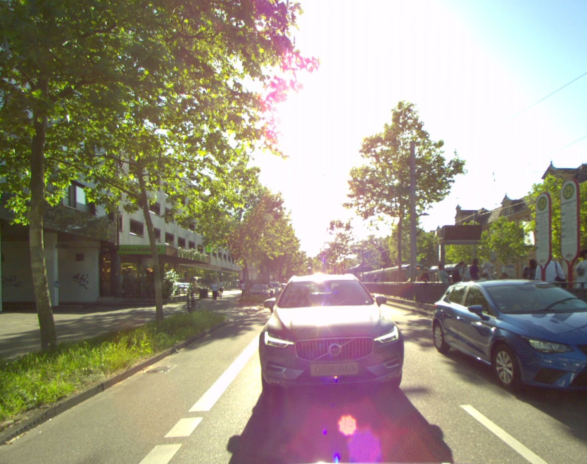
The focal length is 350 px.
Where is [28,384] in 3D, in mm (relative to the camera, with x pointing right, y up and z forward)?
(-3713, -2165, 5101)

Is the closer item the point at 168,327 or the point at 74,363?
the point at 74,363

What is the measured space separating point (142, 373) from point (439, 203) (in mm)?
23361

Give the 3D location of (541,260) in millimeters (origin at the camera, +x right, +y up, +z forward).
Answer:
(5994, -656, 7951)

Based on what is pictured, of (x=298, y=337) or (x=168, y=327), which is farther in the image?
(x=168, y=327)

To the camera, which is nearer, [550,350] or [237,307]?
[550,350]

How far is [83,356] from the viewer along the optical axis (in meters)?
6.58

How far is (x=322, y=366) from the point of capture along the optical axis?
395 cm

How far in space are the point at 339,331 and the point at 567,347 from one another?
288cm

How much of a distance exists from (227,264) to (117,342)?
62.7 m

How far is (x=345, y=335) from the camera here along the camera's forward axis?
4.14 meters

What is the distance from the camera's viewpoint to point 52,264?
844 inches

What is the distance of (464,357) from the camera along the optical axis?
5370mm

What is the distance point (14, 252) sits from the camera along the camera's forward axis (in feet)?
84.6

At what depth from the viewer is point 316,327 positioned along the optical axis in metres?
4.42

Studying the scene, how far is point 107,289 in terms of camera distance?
2570cm

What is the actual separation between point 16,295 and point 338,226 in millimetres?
40683

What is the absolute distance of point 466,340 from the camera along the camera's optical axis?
529cm

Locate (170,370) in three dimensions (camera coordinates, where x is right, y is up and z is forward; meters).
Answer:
(-2.41, -2.77, 6.96)

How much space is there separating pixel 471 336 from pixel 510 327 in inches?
24.9

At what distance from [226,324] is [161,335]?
4.59 meters

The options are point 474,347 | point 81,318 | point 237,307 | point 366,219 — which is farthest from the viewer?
point 366,219

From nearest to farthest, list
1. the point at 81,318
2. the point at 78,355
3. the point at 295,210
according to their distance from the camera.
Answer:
the point at 78,355 < the point at 81,318 < the point at 295,210
